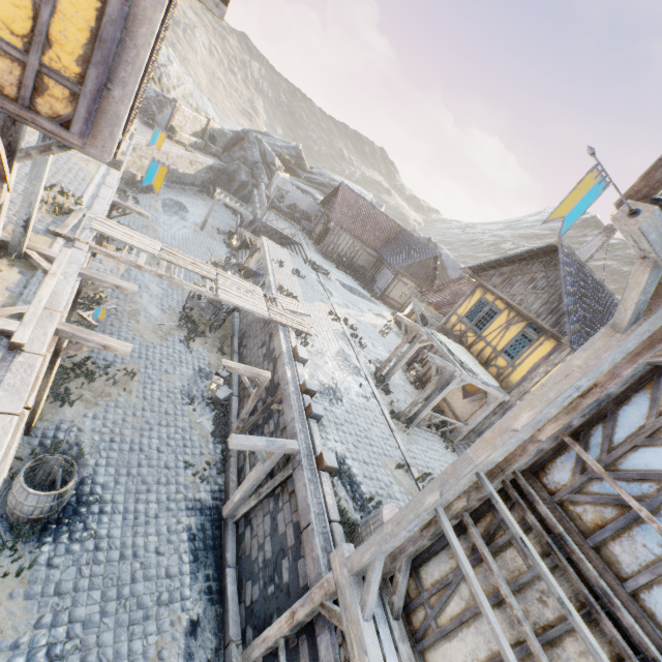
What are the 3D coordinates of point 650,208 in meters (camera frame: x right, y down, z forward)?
(2.59, -1.00, 2.69)

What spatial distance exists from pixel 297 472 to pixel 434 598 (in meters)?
3.87

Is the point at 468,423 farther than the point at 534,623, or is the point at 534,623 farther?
the point at 468,423

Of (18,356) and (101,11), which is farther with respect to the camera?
(18,356)

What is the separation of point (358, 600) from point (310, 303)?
13942 mm

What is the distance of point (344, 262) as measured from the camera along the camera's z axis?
2877 cm

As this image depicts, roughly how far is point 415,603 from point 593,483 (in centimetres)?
326

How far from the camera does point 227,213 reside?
35.1 metres

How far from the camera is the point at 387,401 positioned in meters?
13.6

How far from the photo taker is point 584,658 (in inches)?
139

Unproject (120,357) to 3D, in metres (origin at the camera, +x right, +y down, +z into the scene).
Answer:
(-7.43, 0.93, 11.69)

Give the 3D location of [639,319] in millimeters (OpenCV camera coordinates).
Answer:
(3221, -124, 3453)

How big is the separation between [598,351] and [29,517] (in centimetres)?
1011

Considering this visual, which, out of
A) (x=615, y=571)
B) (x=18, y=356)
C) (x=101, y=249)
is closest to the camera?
(x=615, y=571)

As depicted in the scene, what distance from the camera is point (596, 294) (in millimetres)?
14242

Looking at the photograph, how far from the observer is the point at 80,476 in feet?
26.5

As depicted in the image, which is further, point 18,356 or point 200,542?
point 200,542

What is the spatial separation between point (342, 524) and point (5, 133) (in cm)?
887

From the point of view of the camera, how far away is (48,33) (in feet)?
12.7

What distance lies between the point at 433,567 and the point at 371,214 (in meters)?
30.0

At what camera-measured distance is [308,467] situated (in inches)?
318

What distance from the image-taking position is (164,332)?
46.4 ft

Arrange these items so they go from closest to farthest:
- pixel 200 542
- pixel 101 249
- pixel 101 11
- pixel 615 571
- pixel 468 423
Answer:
pixel 615 571, pixel 101 11, pixel 200 542, pixel 101 249, pixel 468 423
